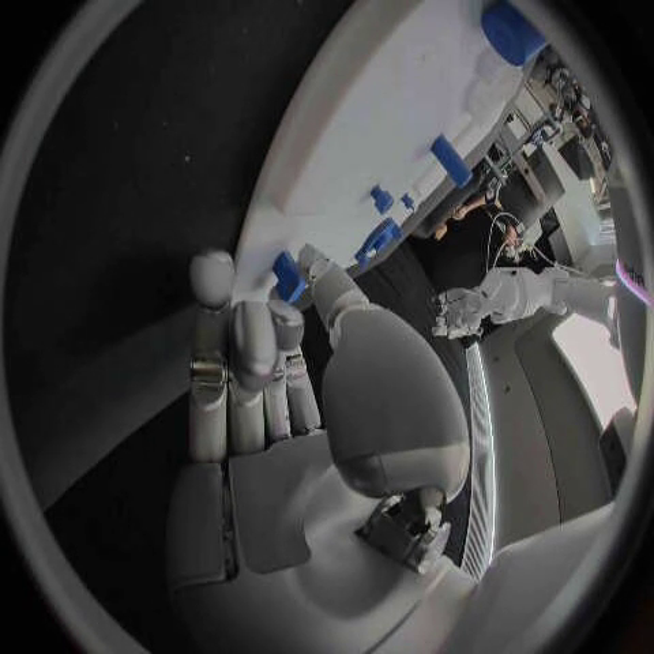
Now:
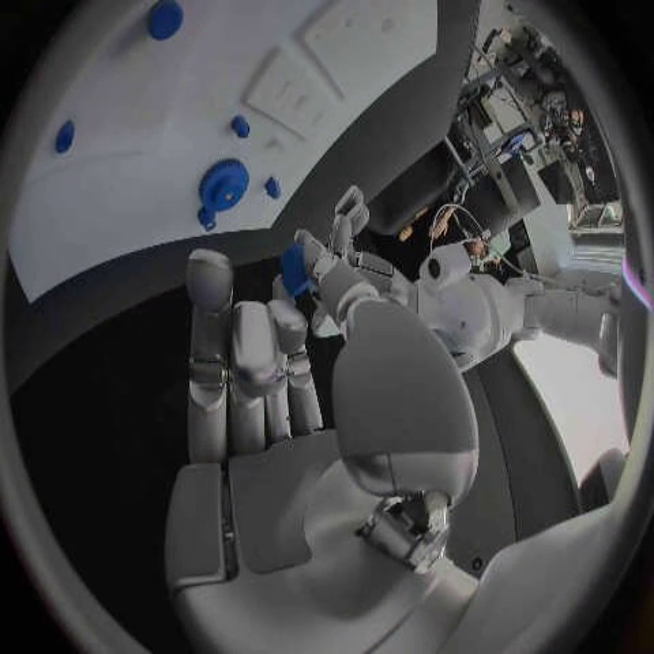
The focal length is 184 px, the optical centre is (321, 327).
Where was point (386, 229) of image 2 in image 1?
[427, 233]
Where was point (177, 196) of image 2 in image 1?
[358, 242]
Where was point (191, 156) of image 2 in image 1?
[379, 217]
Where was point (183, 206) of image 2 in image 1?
[355, 248]
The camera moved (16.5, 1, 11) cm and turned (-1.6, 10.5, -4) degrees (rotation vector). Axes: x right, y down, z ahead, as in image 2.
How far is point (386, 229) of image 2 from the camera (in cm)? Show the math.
In image 1: (427, 233)
Lens distortion: too large to triangulate
Depth by eye: about 128.3 cm
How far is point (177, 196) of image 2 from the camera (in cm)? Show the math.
In image 1: (358, 242)
Lens distortion: too large to triangulate
Depth by eye: about 14.1 cm
